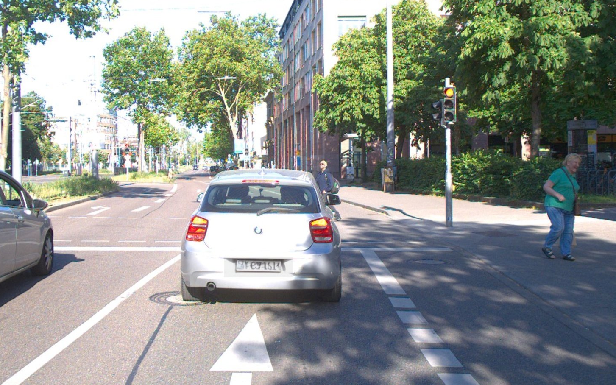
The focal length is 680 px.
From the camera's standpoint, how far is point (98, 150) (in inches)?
1628

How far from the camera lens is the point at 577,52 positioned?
70.8ft

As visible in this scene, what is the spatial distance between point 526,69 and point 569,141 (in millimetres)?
6778

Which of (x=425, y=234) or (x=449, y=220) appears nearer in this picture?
(x=425, y=234)

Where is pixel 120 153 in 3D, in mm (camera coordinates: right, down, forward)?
(-15855, -3102, 57111)

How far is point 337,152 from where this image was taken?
198ft

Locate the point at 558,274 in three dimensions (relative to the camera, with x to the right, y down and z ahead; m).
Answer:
(3.38, 1.06, 9.45)

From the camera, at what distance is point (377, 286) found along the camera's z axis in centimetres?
859

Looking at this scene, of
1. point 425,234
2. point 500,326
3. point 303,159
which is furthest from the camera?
point 303,159

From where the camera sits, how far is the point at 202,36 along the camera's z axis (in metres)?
77.4

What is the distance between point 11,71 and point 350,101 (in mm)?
20604

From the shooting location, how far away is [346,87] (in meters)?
38.2

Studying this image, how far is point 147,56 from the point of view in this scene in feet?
195

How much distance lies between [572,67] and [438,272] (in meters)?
14.2

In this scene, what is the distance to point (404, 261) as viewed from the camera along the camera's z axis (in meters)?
10.8

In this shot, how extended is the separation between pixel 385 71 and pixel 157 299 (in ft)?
105

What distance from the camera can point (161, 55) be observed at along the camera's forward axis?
196ft

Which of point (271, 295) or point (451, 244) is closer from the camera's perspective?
point (271, 295)

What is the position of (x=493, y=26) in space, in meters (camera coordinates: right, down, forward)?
(5.93, -5.09, 22.08)

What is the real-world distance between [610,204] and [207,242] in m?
16.7

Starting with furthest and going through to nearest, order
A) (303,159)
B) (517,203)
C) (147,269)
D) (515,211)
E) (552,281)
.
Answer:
(303,159)
(517,203)
(515,211)
(147,269)
(552,281)

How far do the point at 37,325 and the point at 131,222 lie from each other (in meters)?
11.3

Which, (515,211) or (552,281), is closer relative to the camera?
(552,281)
